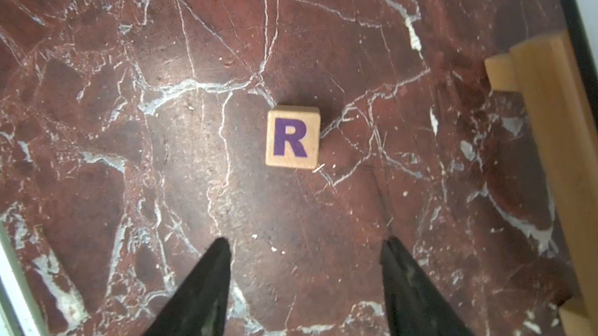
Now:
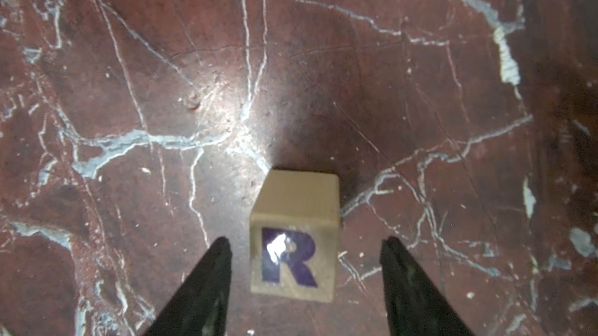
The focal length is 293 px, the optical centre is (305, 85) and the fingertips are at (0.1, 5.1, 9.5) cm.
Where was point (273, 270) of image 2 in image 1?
[281, 147]
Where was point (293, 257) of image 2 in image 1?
[292, 137]
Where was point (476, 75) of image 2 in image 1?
[397, 44]
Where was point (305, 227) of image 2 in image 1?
[301, 116]
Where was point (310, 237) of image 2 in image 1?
[303, 123]
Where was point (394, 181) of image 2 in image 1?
[354, 112]
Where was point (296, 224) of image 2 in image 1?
[296, 115]
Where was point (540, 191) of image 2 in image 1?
[440, 116]
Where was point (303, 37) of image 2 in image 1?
[299, 21]
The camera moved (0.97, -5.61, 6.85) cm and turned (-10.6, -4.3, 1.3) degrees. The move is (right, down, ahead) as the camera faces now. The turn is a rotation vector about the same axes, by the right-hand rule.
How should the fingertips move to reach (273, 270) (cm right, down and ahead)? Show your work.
Match in image 1: (281, 147)
Lens distortion: small
Corrected for the turn = (281, 147) rotated by (10.6, 4.3, -1.3) degrees = (304, 92)
Shift in y = 92 - 270 = -178 px
Pixels from centre = 92 - 85 = 7 px
Depth = (focal length * move down - pixels from centre * move ahead) / shift = (293 * (-5.61) - 7 * 6.85) / (-178) = (-1643.73 - 47.95) / (-178) = -1691.68 / (-178) = 9.5 cm
Right of the camera ≈ -1.0 cm
Down from the camera ≈ 5.6 cm
Offset = (right, down, depth) - fingertips = (-1.0, 5.6, 9.5) - (0.1, 5.1, 9.5) = (-1.1, 0.5, 0.0) cm
Would the fingertips close on that exact spot? yes
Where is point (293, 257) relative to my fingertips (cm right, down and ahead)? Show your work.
Match in image 1: (292, 137)
Lens distortion: small
Corrected for the turn = (292, 137) rotated by (10.6, 4.3, -1.3) degrees = (315, 82)
Shift in y = 82 - 257 = -175 px
Pixels from centre = 82 - 85 = -3 px
Depth = (focal length * move down - pixels from centre * move ahead) / shift = (293 * (-5.61) - (-3) * 6.85) / (-175) = (-1643.73 - (-20.55)) / (-175) = -1623.18 / (-175) = 9.3 cm
Right of the camera ≈ -0.4 cm
Down from the camera ≈ 5.1 cm
Offset = (right, down, depth) - fingertips = (-0.4, 5.1, 9.3) - (0.1, 5.1, 9.5) = (-0.5, 0.0, -0.2) cm
Would the fingertips close on that exact spot? yes
